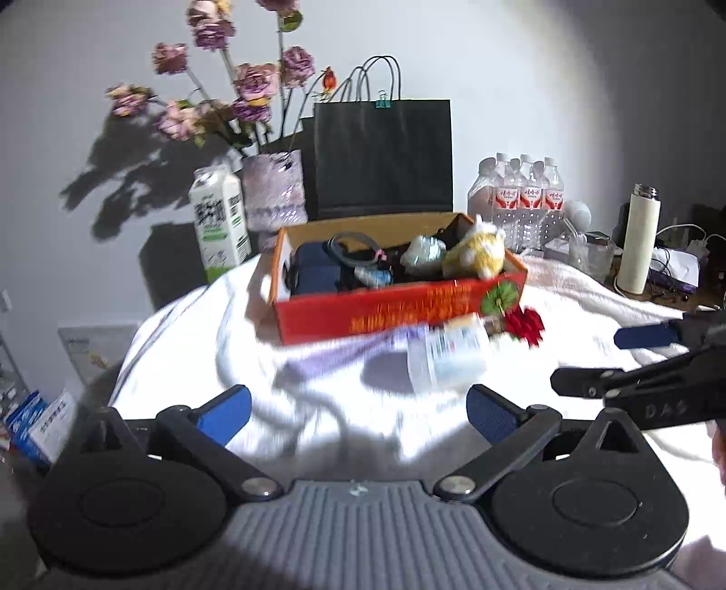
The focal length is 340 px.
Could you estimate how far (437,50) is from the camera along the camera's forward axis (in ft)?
1.810

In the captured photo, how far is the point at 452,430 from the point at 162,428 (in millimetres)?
245

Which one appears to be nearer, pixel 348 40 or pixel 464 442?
pixel 464 442

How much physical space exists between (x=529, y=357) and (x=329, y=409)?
0.237 meters

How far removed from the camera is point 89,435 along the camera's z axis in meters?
0.065

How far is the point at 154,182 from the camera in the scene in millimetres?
670

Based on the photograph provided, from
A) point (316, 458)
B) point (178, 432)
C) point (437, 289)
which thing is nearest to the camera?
point (178, 432)

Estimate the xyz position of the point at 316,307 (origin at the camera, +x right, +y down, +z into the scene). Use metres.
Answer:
(-0.050, 0.004, 0.382)

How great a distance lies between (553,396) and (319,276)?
13.16 inches

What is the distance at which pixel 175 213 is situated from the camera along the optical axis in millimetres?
707

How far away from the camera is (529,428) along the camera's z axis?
8.0 centimetres

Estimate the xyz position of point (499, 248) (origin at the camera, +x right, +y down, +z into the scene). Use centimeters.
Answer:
(16.9, -6.7, 38.2)

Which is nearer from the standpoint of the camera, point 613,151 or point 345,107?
point 345,107

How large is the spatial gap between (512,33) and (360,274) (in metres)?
0.666

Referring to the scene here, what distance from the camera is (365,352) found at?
0.394 m

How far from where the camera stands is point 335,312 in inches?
15.34

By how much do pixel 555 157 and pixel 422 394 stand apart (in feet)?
2.221

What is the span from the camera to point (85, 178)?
63.9 centimetres

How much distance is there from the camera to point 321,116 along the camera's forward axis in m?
0.537

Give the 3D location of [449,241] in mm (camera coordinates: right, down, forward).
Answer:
(156, -109, 571)

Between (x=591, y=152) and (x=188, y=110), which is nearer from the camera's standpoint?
(x=188, y=110)

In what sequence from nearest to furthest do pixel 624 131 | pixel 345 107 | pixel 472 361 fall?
pixel 472 361 < pixel 345 107 < pixel 624 131

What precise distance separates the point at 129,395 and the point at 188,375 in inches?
3.01
